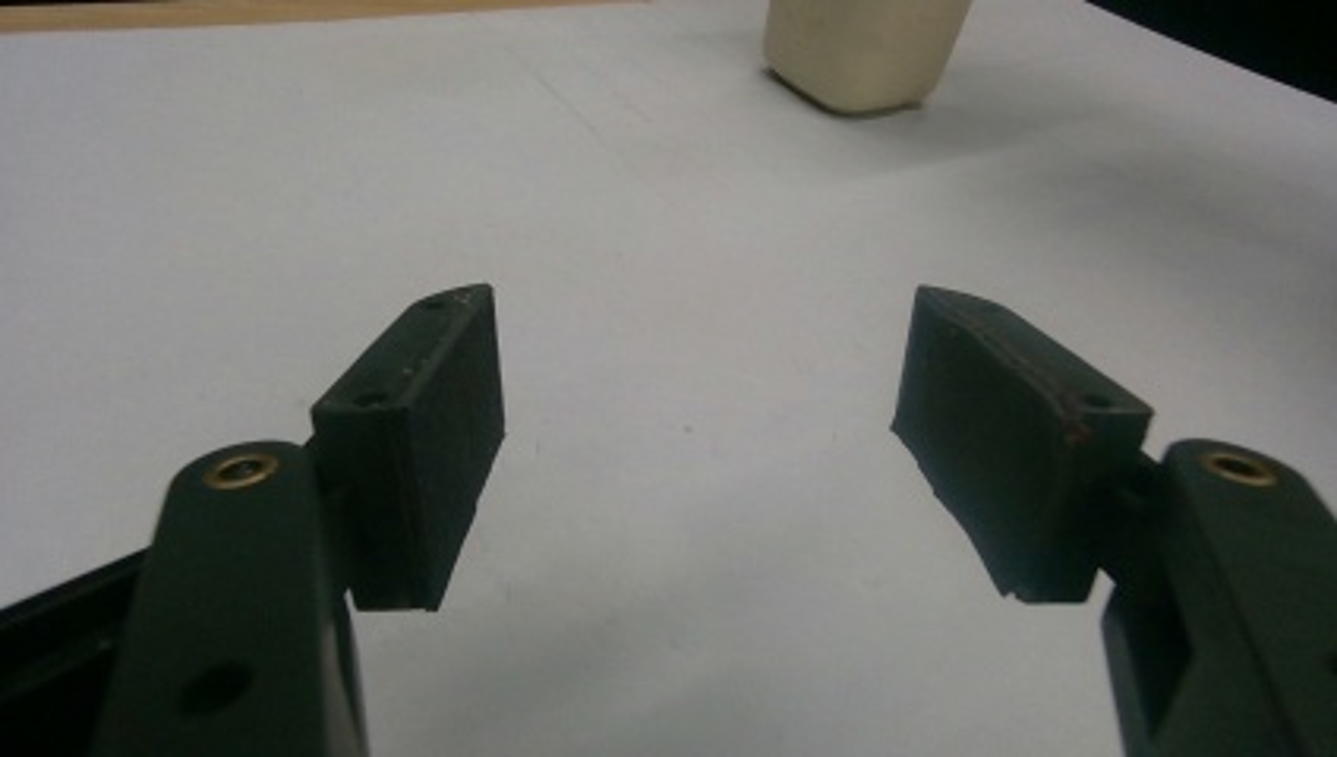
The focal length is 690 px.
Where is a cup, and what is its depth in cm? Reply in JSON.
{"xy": [865, 55], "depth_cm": 33.4}
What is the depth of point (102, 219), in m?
0.228
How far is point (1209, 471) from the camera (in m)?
0.071
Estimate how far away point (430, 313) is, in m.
0.099
